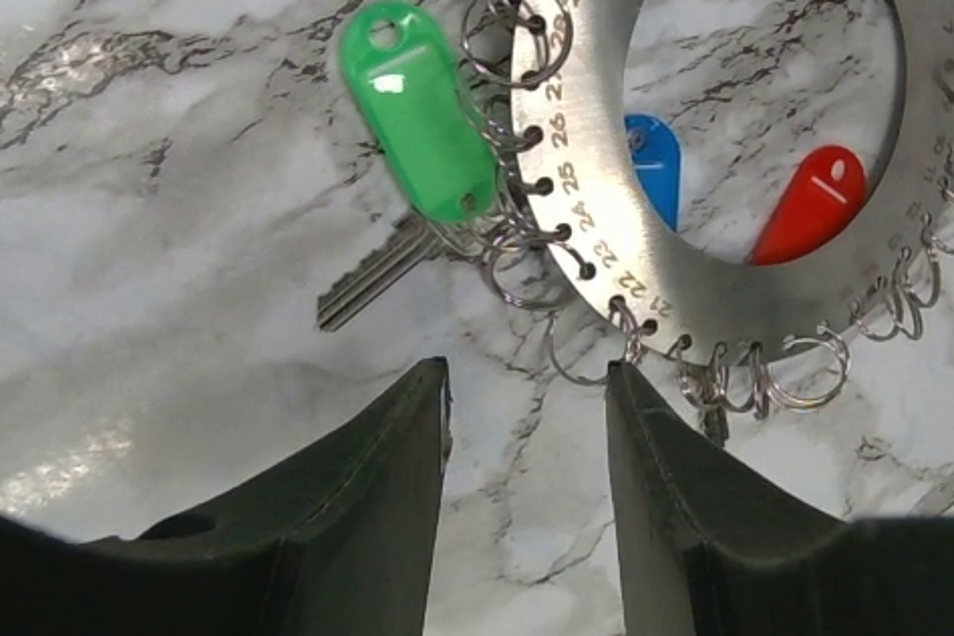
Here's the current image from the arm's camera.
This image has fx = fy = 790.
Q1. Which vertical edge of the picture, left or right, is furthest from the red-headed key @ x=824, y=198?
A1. left

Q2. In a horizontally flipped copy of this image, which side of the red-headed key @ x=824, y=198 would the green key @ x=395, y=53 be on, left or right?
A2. right

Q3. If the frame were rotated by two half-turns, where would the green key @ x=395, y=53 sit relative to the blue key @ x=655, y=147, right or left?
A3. left

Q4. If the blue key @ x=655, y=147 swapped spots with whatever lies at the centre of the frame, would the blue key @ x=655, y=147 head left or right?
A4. left

